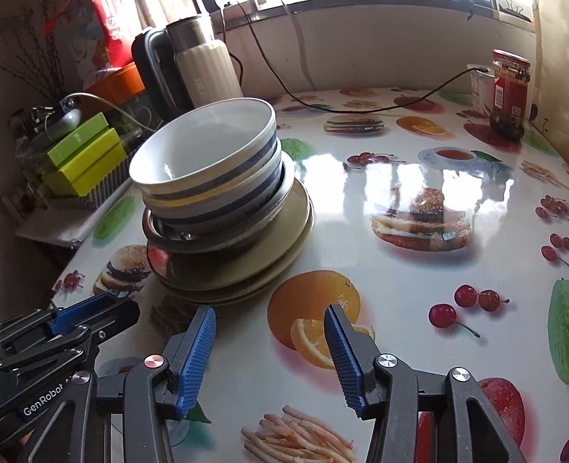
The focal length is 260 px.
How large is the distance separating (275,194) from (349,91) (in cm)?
45.3

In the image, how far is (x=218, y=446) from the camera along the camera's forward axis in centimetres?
11.5

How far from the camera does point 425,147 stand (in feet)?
0.940

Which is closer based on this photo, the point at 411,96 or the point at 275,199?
the point at 275,199

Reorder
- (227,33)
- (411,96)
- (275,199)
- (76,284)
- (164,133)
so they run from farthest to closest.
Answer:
(227,33) → (411,96) → (76,284) → (164,133) → (275,199)

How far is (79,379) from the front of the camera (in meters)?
0.055

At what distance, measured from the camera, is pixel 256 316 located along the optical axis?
7.05 inches

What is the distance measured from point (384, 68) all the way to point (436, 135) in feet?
0.896

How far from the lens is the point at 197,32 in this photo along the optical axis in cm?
32.1

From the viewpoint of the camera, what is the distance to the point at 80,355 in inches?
3.26

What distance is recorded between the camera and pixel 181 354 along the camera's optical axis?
7.7 centimetres

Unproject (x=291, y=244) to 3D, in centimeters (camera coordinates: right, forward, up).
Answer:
(0.4, 17.7, -0.9)

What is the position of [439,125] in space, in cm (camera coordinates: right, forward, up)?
(24.2, 32.6, 16.6)

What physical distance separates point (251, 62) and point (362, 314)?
60.4 cm

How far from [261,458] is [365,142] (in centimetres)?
34.7

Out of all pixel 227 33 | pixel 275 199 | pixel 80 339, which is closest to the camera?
pixel 80 339

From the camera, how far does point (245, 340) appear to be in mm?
167

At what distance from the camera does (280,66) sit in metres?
0.523

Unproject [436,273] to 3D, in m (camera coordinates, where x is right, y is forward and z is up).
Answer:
(0.115, 0.168, -0.030)

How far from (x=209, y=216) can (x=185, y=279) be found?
5.5 cm

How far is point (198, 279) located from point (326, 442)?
136mm

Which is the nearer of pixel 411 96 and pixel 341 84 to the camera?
pixel 411 96

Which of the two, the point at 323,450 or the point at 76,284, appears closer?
the point at 323,450
